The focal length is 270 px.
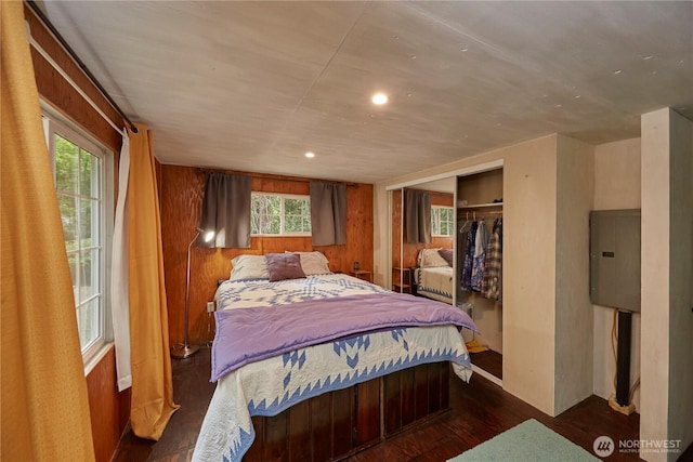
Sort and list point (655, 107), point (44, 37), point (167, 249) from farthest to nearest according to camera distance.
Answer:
point (167, 249) > point (655, 107) > point (44, 37)

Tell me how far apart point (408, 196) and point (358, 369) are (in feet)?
8.92

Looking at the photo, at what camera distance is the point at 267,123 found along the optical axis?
2.03m

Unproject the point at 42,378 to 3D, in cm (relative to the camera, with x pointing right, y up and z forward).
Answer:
(-94, -45, 83)

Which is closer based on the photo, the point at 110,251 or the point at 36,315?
the point at 36,315

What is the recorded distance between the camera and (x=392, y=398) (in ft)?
6.50

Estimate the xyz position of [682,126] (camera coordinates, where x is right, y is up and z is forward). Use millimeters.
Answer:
(2289, 715, 1841)

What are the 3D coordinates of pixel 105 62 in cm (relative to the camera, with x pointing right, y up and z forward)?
(-114, 80, 128)

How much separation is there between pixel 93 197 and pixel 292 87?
4.73ft

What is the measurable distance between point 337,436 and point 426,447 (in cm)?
62

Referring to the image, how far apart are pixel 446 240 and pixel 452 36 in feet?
8.50

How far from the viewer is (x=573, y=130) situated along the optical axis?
212 centimetres

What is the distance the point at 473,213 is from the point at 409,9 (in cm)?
282

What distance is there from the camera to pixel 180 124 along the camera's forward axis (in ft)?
6.75

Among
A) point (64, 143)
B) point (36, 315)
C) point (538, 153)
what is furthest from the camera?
point (538, 153)

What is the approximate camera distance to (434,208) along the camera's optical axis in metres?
3.51

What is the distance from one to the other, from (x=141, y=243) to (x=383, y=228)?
324cm

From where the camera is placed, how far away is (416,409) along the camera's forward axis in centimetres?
208

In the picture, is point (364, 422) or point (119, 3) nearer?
point (119, 3)

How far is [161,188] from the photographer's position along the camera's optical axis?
11.0ft

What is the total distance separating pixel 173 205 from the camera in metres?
3.40

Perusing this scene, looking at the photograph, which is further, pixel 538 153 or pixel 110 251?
pixel 538 153

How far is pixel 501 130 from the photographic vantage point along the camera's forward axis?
212cm
